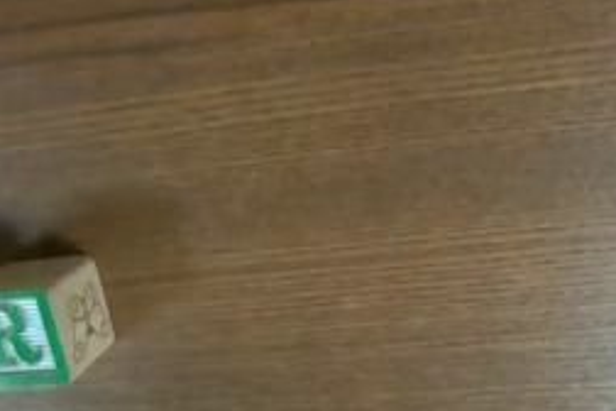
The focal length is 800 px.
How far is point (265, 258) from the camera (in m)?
0.241
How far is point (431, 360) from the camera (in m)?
0.247
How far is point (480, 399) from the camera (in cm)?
25.0
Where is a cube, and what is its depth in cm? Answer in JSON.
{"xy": [33, 321], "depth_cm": 22.1}
